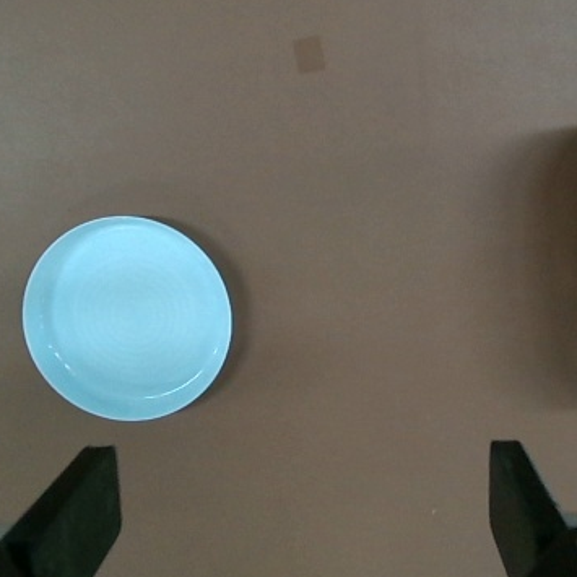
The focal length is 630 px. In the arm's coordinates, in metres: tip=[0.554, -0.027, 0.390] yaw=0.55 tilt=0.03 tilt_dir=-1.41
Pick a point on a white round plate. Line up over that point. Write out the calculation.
White round plate: at (124, 308)
Where the gripper would land: (342, 234)
Gap right in the picture ≈ -0.198 m
Gap up in the picture ≈ -0.063 m
Picture right, in the arm's axes = (cos(yaw), sin(yaw)) = (cos(0.55), sin(0.55)) = (0.853, 0.523)
Picture up, in the arm's axes = (-sin(yaw), cos(yaw)) = (-0.523, 0.853)
Move = gap right × picture right + gap up × picture up = -0.198 × (0.853, 0.523) + (-0.063) × (-0.523, 0.853) = (-0.136, -0.157) m
Goal = tip + move = (0.554, -0.027) + (-0.136, -0.157) = (0.418, -0.184) m
Length of the move = √((-0.136)² + (-0.157)²) = 0.208 m
Lined up already (within 0.02 m)? 0.208 ≥ 0.02, so no
